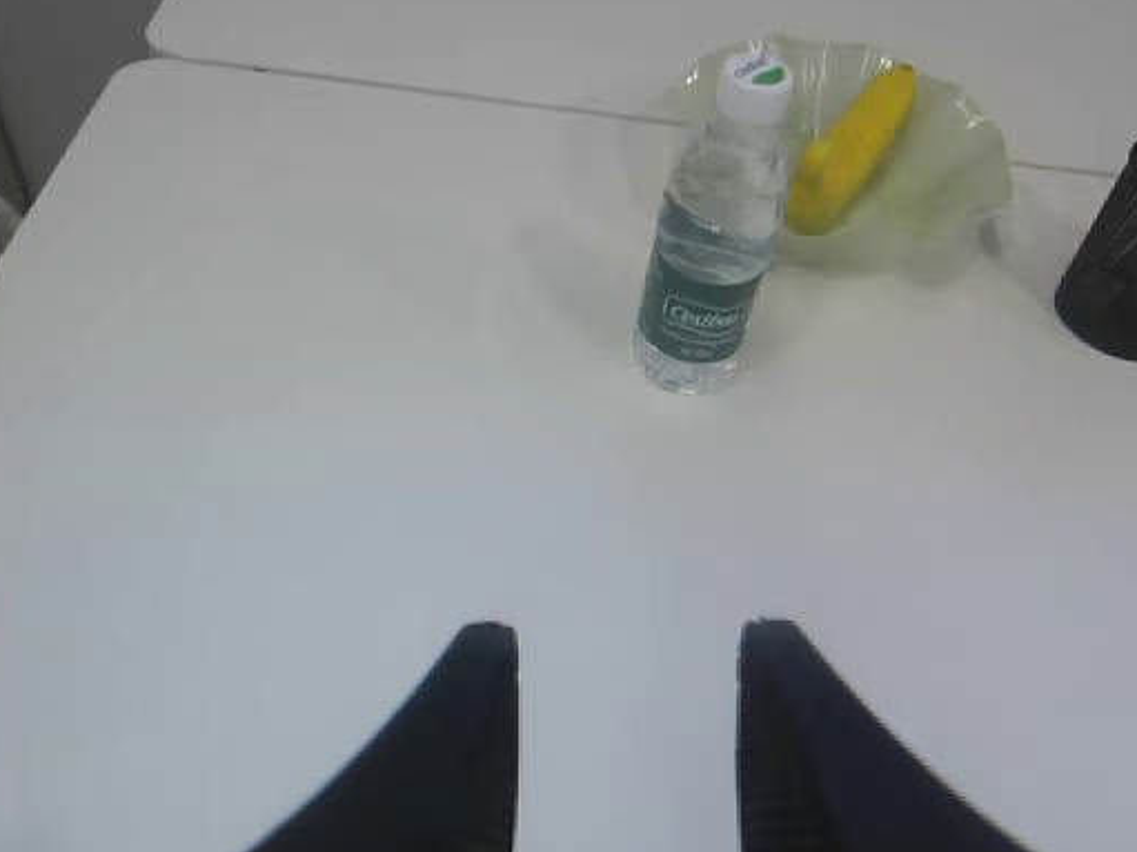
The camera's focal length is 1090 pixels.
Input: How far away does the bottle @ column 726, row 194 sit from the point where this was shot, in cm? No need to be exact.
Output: 50 centimeters
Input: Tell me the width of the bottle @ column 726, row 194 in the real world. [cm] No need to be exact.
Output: 5 centimeters
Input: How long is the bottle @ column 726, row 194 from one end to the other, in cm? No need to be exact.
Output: 18 centimeters
